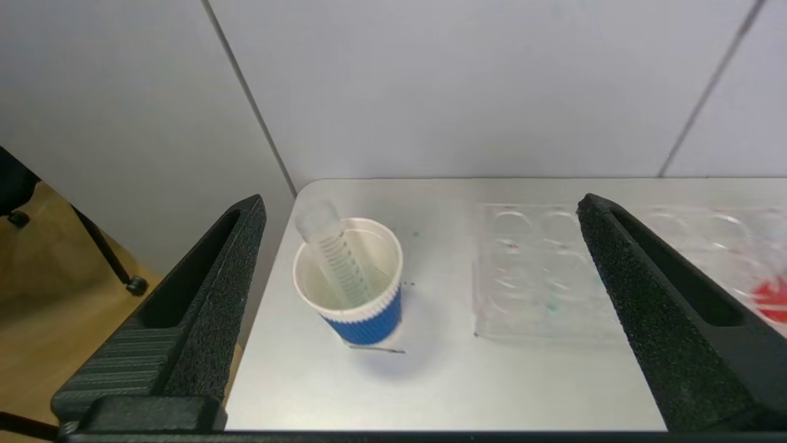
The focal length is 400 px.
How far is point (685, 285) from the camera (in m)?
0.09
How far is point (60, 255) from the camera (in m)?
1.65
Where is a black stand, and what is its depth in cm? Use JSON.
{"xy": [135, 283], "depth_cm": 144.3}
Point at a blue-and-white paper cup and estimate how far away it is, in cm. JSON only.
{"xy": [364, 323], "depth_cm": 28.7}
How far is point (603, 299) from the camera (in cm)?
32.9
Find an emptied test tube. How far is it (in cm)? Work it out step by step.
Pixel: (318, 225)
Edges: (318, 265), (352, 247)
Apparent span = √((352 - 318)² + (265 - 247)²) = 38 px
True span ≈ 2.9 cm
Distance from the camera = focal length · true span / apparent span = 400 · 2.9 / 38 = 30.5 cm
